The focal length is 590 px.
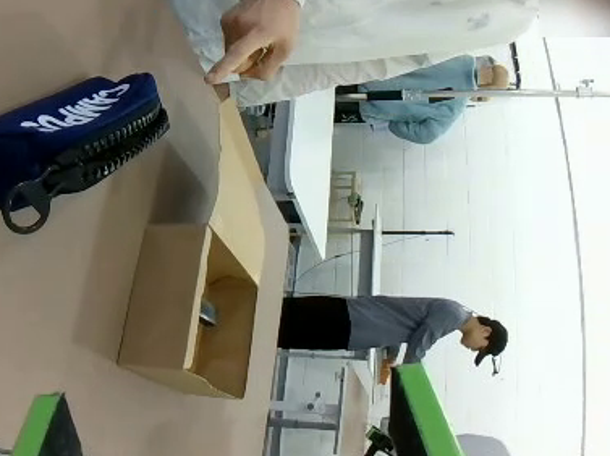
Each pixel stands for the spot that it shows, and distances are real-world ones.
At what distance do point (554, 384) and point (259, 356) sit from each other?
361.0 cm

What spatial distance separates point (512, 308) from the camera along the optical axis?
4373mm

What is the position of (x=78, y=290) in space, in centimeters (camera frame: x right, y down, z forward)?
(-23.3, 6.5, 57.3)

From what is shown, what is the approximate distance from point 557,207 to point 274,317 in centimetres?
391.7

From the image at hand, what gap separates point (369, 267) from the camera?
3.83 m

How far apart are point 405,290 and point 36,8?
431.6cm

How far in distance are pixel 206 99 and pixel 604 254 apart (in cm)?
433.0

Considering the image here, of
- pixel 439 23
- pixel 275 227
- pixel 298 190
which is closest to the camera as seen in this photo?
pixel 439 23

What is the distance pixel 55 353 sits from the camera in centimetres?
53.1

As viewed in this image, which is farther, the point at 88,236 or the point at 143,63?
the point at 143,63

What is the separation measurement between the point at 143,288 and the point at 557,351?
13.720ft

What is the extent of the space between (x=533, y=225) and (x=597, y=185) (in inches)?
27.84

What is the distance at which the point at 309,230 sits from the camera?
5.564ft

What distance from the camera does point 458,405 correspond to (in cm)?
418.8

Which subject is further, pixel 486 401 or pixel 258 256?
pixel 486 401

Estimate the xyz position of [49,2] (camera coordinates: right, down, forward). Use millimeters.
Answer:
(-242, -221, 501)

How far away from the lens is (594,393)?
3.97 m

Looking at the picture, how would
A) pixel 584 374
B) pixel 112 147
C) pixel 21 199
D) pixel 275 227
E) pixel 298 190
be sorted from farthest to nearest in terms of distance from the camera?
pixel 584 374, pixel 298 190, pixel 275 227, pixel 112 147, pixel 21 199

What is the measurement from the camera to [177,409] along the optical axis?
812 mm

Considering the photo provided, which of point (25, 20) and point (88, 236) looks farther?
point (88, 236)

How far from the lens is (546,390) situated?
4071mm

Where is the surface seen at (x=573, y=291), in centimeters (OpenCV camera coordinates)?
(213.3, 49.6, 429.9)

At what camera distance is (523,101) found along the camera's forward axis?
501.1cm
